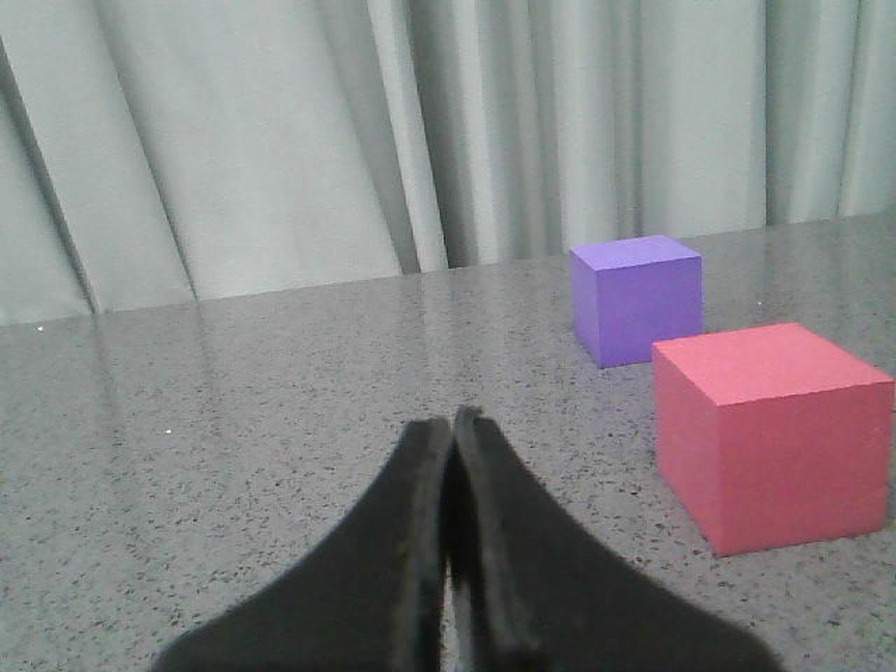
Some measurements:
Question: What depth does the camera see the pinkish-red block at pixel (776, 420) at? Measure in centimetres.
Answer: Roughly 22.6 centimetres.

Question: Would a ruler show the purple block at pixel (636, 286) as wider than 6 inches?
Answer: no

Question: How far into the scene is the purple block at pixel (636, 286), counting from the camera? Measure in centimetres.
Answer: About 38.4 centimetres.

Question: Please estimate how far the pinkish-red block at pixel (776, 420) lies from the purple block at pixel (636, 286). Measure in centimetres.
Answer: Somewhere around 16.6 centimetres.

